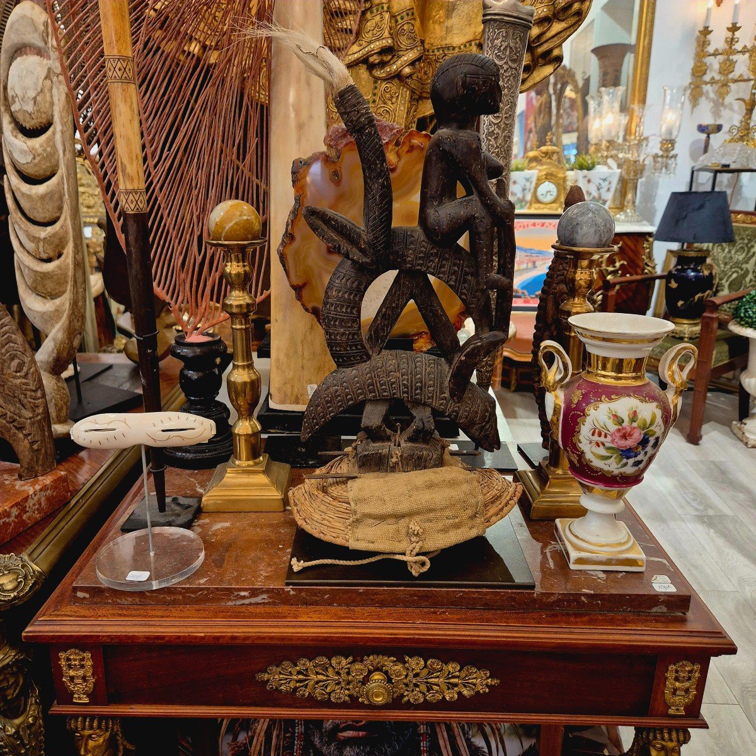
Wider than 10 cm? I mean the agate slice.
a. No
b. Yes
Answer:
b. Yes
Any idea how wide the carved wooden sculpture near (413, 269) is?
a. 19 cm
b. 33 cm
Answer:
a. 19 cm
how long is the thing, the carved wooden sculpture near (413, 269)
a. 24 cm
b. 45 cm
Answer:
b. 45 cm
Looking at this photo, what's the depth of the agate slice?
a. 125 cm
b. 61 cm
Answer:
a. 125 cm
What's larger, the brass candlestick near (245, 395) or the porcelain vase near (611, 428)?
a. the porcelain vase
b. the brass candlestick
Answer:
b. the brass candlestick
